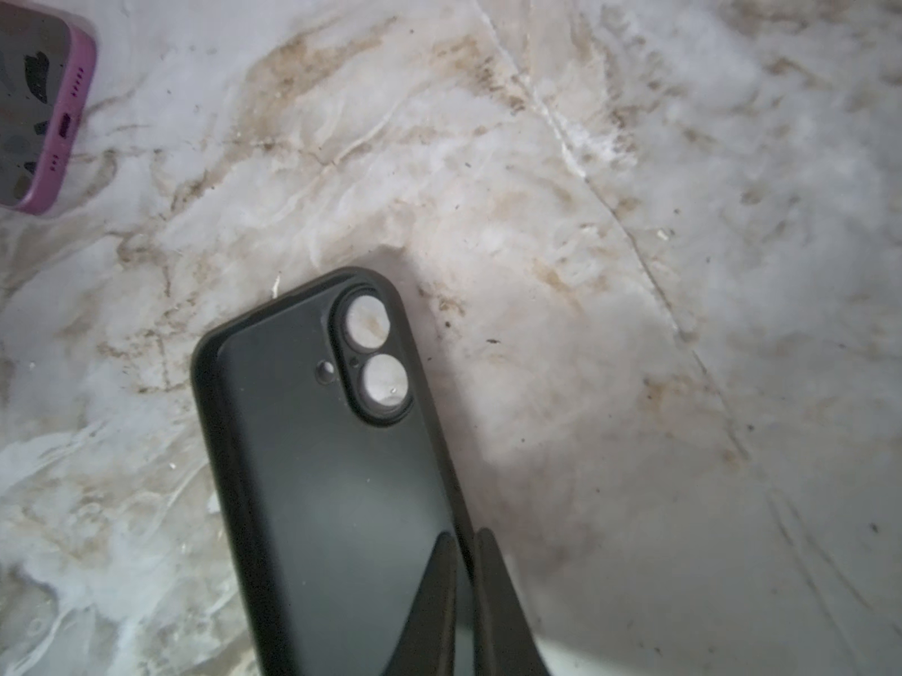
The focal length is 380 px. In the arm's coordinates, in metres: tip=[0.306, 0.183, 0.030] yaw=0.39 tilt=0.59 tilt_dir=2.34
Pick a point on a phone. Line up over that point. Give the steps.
Phone: at (28, 76)
Spot straight below the gripper: (475, 527)
Gap right in the picture ~ -0.170 m
Gap up in the picture ~ 0.148 m
Picture right, in the arm's axes = (cos(yaw), sin(yaw)) = (cos(0.39), sin(0.39)) = (0.925, 0.380)
Picture up, in the arm's axes = (-sin(yaw), cos(yaw)) = (-0.380, 0.925)
Move = gap right * picture right + gap up * picture up = -0.170 * (0.925, 0.380) + 0.148 * (-0.380, 0.925) = (-0.213, 0.072) m
New position = tip + move = (0.306, 0.183) + (-0.213, 0.072) = (0.093, 0.255) m
Distance to move = sqrt((-0.213)**2 + 0.072**2) = 0.225 m
Lined up to begin with (within 0.02 m)? 0.225 >= 0.02, so no
